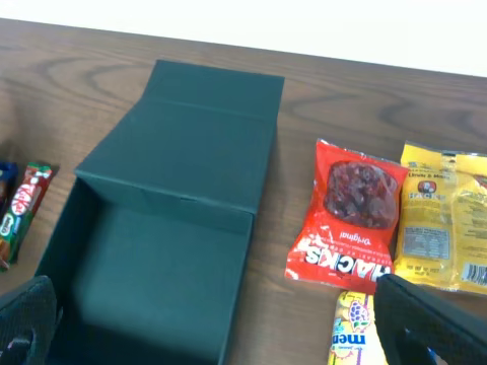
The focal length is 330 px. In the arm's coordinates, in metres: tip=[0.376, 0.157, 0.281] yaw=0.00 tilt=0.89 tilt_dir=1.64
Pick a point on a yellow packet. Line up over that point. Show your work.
Yellow packet: pixel (450, 258)
Going straight down, the gripper lands at: (233, 329)
Error right in the image ≈ 0.224 m
Error up in the image ≈ 0.066 m
Image right, in the arm's axes = (cos(yaw), sin(yaw)) = (cos(0.00), sin(0.00)) = (1.000, 0.000)
Image up, in the arm's axes = (-sin(yaw), cos(yaw)) = (0.000, 1.000)
Move = error right * image right + error up * image up = 0.224 * (1.000, 0.000) + 0.066 * (0.000, 1.000) = (0.224, 0.066) m
Goal = tip + move = (0.376, 0.157) + (0.224, 0.066) = (0.600, 0.223) m
Distance to move = sqrt(0.224^2 + 0.066^2) = 0.234 m
Lined up already (within 0.02 m)? 0.234 >= 0.02, so no
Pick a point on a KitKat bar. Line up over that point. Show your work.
KitKat bar: pixel (0, 258)
Going straight down, the gripper lands at: (233, 329)
Error right in the image ≈ -0.273 m
Error up in the image ≈ 0.076 m
Image right, in the arm's axes = (cos(yaw), sin(yaw)) = (cos(0.00), sin(0.00)) = (1.000, 0.000)
Image up, in the arm's axes = (-sin(yaw), cos(yaw)) = (0.000, 1.000)
Move = error right * image right + error up * image up = -0.273 * (1.000, 0.000) + 0.076 * (0.000, 1.000) = (-0.273, 0.076) m
Goal = tip + move = (0.376, 0.157) + (-0.273, 0.076) = (0.103, 0.233) m
Distance to move = sqrt((-0.273)^2 + 0.076^2) = 0.283 m
Lined up already (within 0.02 m)? 0.283 >= 0.02, so no
